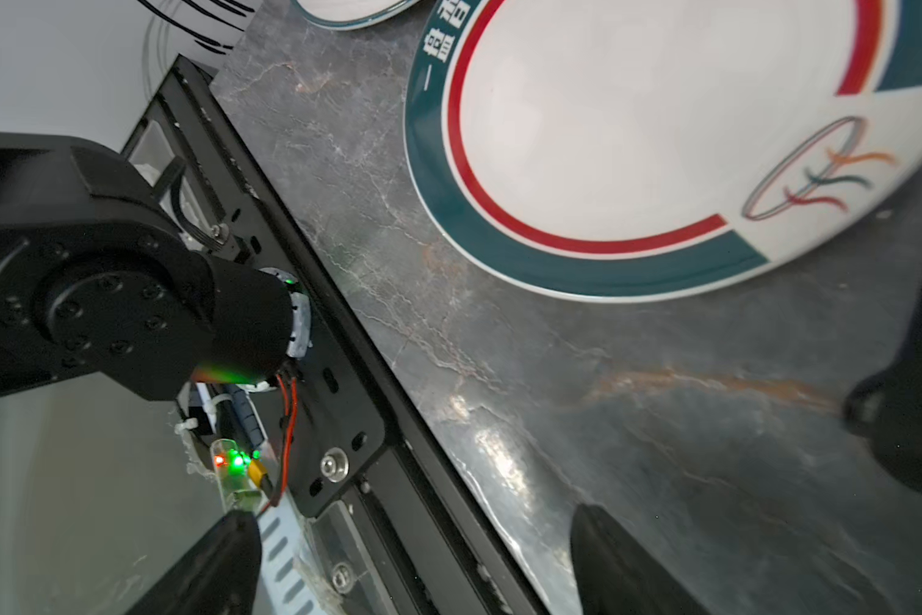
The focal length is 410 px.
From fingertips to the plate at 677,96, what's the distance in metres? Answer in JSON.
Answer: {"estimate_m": 0.181}
